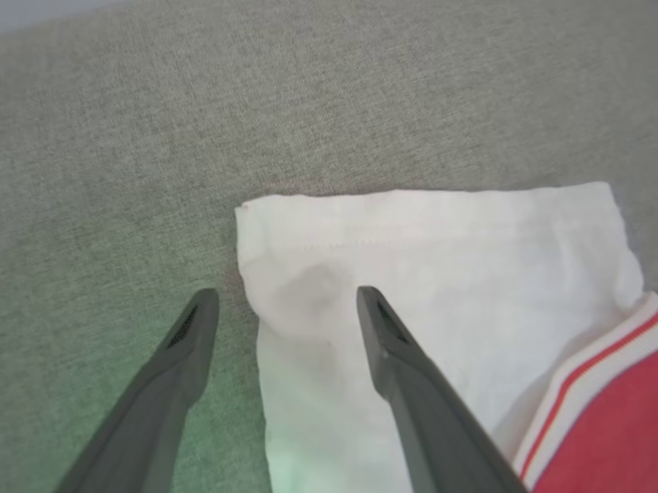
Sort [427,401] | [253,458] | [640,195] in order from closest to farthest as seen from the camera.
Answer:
[427,401] → [253,458] → [640,195]

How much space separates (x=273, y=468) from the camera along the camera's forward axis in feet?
0.431

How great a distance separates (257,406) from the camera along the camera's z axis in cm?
13.6

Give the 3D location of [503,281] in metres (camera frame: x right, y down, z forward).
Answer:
(0.077, 0.015, 0.162)

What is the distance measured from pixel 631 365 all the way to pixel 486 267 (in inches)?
3.26

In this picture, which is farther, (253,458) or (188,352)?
(253,458)

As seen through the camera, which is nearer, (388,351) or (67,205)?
(388,351)

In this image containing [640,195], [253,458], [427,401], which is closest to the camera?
[427,401]

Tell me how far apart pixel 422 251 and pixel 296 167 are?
0.220 feet

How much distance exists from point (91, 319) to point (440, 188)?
16.1 centimetres

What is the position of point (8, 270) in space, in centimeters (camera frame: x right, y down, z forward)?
(-12.7, 1.0, 12.4)

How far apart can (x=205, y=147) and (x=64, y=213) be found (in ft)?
0.213

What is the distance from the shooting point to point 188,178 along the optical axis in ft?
0.479

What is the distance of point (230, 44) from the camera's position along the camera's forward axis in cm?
16.2

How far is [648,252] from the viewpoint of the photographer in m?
0.190

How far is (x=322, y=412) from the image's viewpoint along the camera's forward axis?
5.32 inches

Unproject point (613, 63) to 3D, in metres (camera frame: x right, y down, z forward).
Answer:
(0.172, -0.111, 0.216)

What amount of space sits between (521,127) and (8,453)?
0.884ft

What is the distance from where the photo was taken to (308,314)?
0.465 feet

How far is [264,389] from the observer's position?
136 mm

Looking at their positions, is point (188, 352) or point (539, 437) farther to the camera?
point (539, 437)

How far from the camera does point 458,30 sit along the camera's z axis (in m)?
0.191

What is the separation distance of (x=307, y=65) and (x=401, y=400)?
0.157 meters
